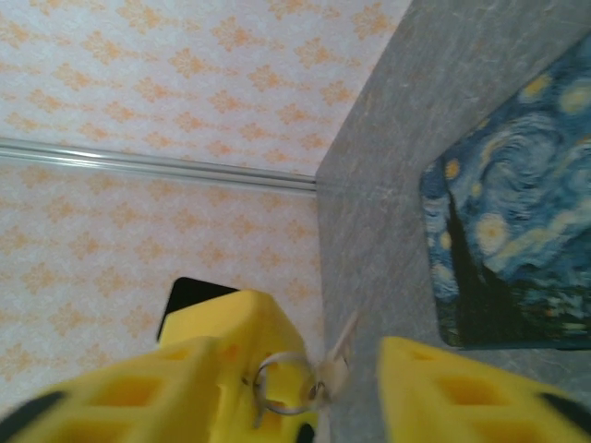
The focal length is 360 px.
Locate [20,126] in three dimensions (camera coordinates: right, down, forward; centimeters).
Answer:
(-53.8, -17.7, 69.1)

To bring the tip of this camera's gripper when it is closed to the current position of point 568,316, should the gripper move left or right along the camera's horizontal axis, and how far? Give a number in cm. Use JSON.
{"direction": "right", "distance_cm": 11.5}

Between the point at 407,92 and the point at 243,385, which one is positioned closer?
the point at 243,385

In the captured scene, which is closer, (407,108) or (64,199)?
(407,108)

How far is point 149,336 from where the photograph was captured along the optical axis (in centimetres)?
66.6

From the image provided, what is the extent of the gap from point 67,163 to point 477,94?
0.777 metres

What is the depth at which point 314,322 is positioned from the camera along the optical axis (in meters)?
0.755

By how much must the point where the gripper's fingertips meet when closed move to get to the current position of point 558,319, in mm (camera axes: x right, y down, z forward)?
(114, 10, 65)

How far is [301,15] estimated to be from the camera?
495 millimetres

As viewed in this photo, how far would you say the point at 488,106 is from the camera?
31.4 cm

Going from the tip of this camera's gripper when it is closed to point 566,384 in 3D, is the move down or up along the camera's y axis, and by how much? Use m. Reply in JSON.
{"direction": "down", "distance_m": 0.070}

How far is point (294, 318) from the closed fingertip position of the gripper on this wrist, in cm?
67.7

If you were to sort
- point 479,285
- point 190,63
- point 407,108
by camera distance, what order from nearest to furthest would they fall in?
point 479,285
point 407,108
point 190,63

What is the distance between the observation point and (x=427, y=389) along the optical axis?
6.5 cm

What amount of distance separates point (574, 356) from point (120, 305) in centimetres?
68.6

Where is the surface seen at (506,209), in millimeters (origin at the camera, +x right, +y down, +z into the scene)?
(110, -5, 191)

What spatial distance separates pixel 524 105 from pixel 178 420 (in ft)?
0.674

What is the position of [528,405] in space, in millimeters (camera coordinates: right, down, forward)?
(39, 32, 60)

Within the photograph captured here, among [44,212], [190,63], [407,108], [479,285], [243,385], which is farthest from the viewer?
[44,212]

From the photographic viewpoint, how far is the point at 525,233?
0.178 metres

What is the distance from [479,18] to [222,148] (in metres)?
0.548

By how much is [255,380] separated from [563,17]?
0.311 metres

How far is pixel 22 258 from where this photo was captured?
2.197 ft

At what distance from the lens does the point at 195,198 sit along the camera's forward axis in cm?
80.4

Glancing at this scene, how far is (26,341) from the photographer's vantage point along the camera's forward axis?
0.620m

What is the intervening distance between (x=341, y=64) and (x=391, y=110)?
0.140 meters

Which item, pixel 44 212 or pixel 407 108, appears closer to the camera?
pixel 407 108
